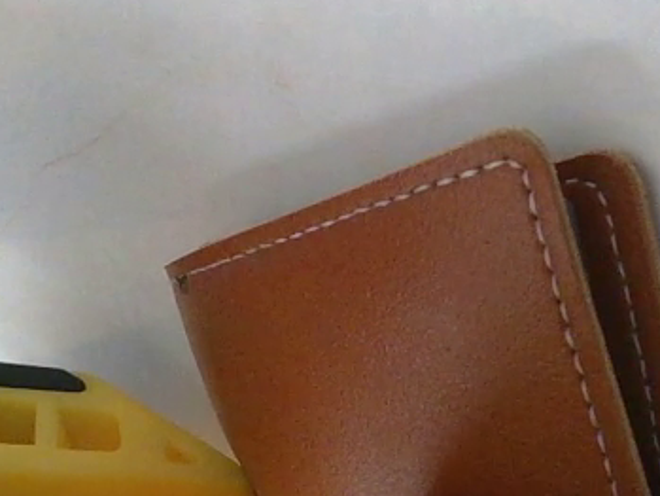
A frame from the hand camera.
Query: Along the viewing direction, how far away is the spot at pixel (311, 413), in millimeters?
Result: about 103 mm
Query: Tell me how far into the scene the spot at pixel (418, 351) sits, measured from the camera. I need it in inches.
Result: about 3.5 in
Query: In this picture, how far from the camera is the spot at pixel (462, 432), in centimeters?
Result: about 8.6 cm
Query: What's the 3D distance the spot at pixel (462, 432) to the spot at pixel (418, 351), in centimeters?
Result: about 1.1 cm
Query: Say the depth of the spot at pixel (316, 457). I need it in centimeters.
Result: about 10.4 cm
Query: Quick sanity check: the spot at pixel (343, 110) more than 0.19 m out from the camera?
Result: no
